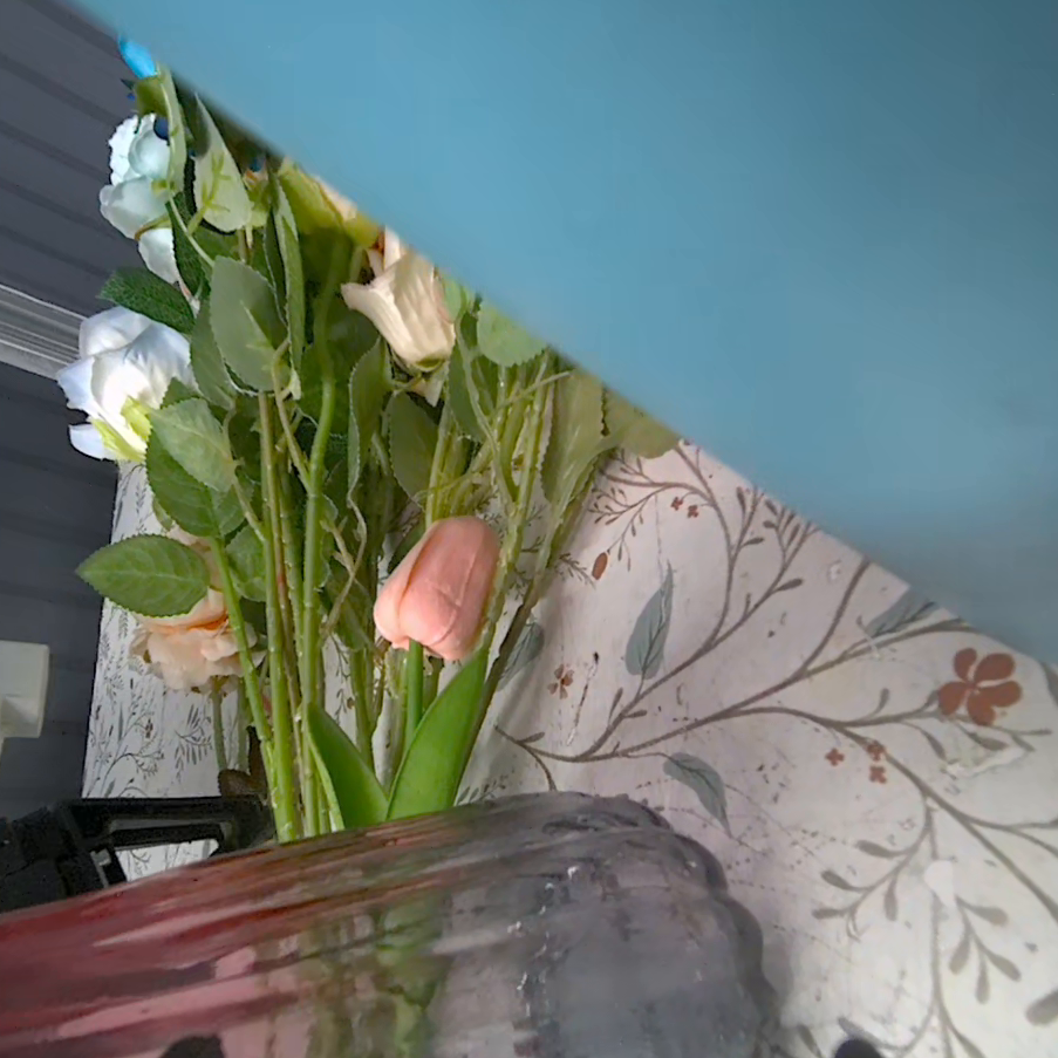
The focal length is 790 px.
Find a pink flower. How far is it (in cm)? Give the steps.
Pixel: (442, 580)
Endpoints: (420, 645), (454, 518)
Apparent size = sqrt((454 - 420)^2 + (645 - 518)^2) = 131 px
Real size: about 4.0 cm
Distance = focal length * real size / apparent size = 790 * 4.0 / 131 = 24.1 cm
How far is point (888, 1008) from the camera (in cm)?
17.1
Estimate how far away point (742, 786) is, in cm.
20.6
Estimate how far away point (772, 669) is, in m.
0.205
